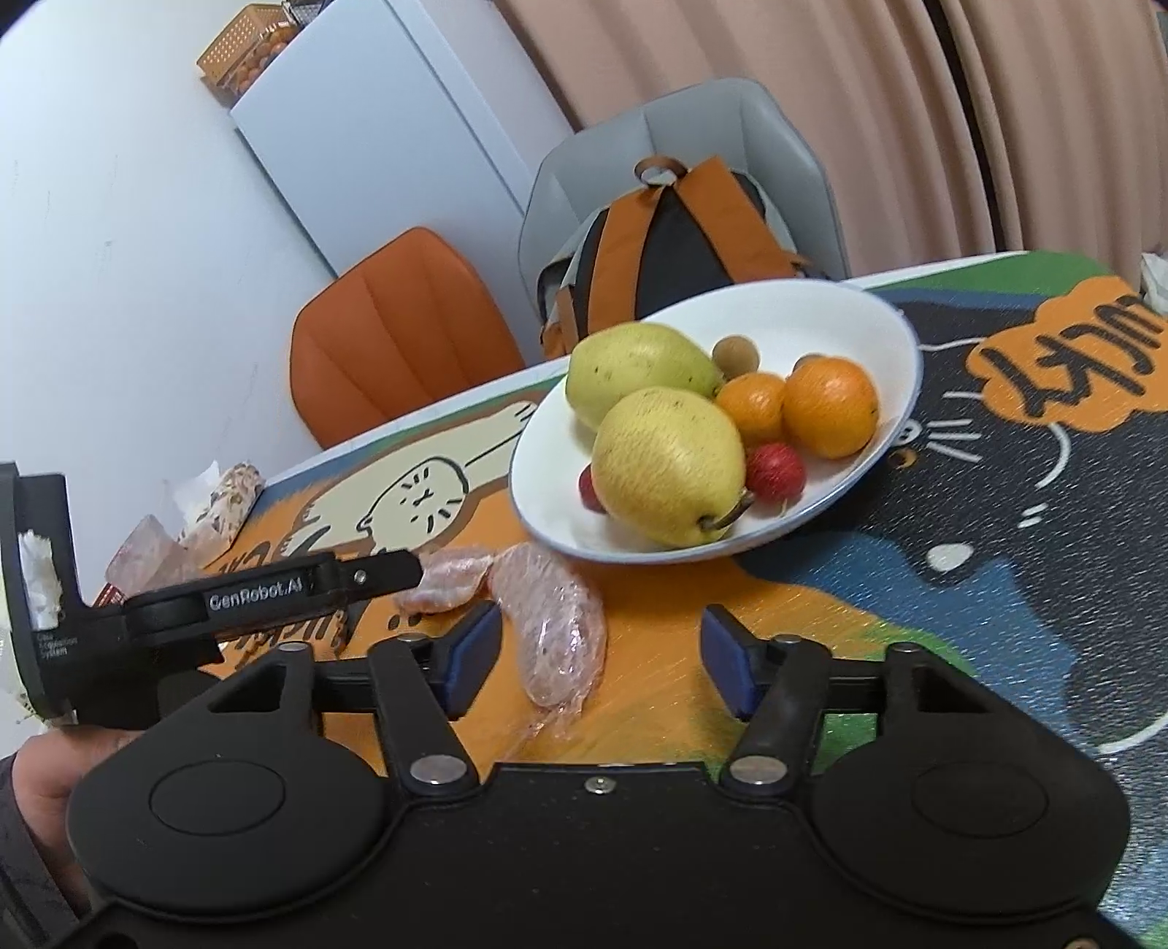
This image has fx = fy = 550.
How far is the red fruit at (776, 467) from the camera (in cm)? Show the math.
Actual span ≈ 2.3 cm
Opposite edges: (775, 502), (777, 443)
Span in pixels = sqrt((777 - 775)^2 + (502 - 443)^2) = 59 px
Depth = focal length * actual span / span in pixels = 550 * 2.3 / 59 = 21.4 cm
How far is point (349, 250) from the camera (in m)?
1.044
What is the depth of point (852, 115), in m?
0.992
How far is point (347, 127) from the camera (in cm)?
84.4
